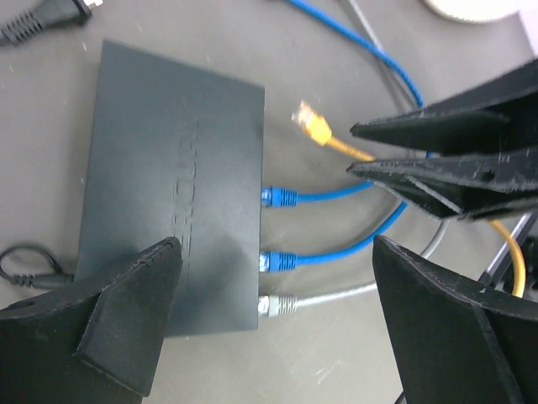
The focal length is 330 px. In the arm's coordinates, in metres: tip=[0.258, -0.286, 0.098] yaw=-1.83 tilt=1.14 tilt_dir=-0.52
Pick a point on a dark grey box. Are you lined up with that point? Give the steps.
Dark grey box: at (174, 168)
Where the gripper would land if it went straight down: (230, 250)
Gap right in the picture ≈ -0.036 m
Gap up in the picture ≈ 0.044 m
Picture right, in the arm's axes = (cos(yaw), sin(yaw)) = (cos(-1.83), sin(-1.83)) = (-0.256, -0.967)
Picture up, in the arm's axes = (-sin(yaw), cos(yaw)) = (0.967, -0.256)
Move = gap right * picture right + gap up * picture up = -0.036 * (-0.256, -0.967) + 0.044 * (0.967, -0.256) = (0.052, 0.024) m
Goal = tip + move = (0.258, -0.286) + (0.052, 0.024) = (0.310, -0.262) m
Distance to move = sqrt(0.052^2 + 0.024^2) = 0.057 m
Lined up (within 0.02 m)? 0.057 >= 0.02, so no
